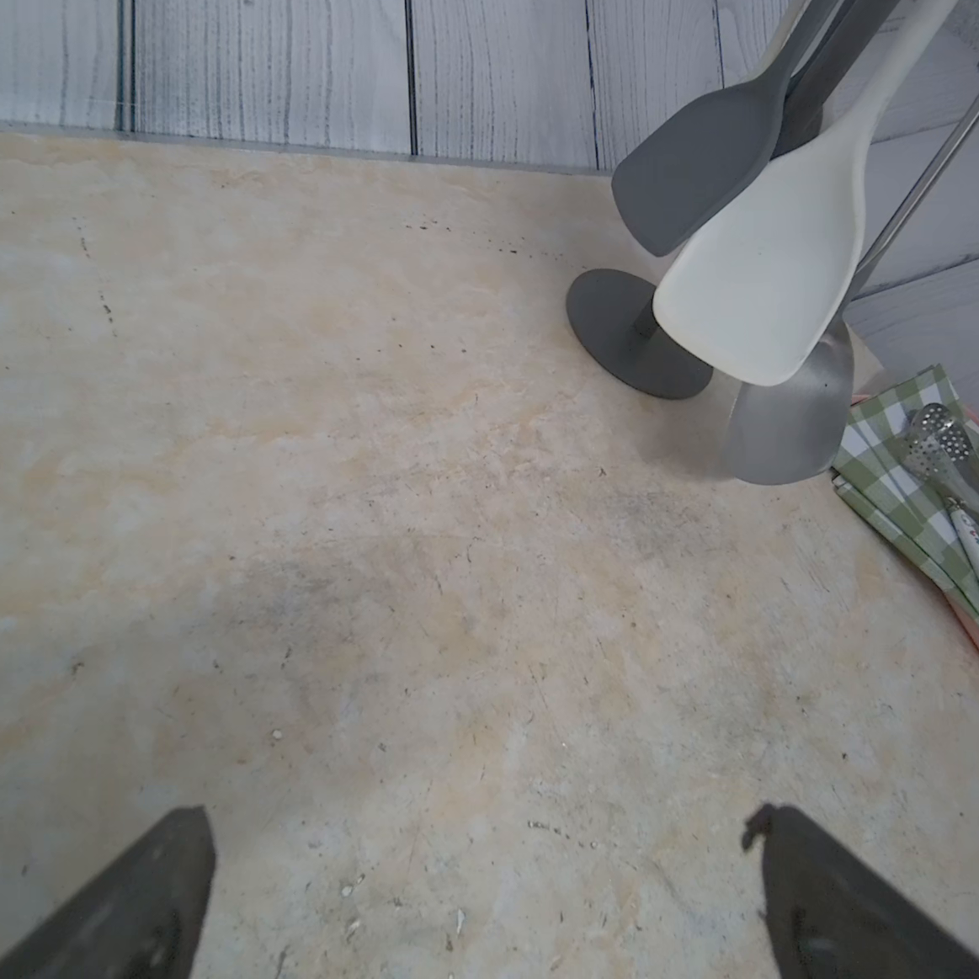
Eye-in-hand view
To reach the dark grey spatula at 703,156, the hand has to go right.
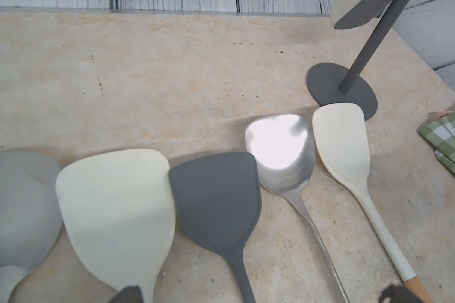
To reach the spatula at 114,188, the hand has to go left.
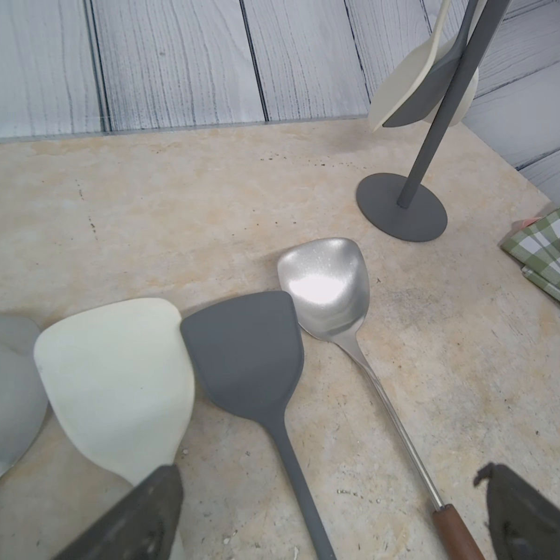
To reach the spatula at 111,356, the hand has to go left.
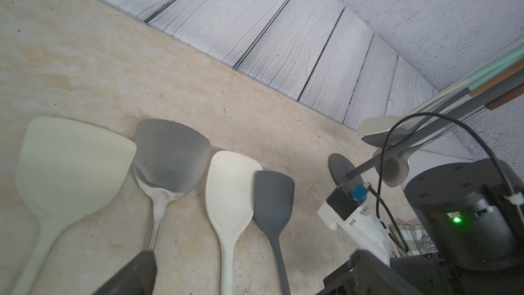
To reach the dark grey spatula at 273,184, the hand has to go right.
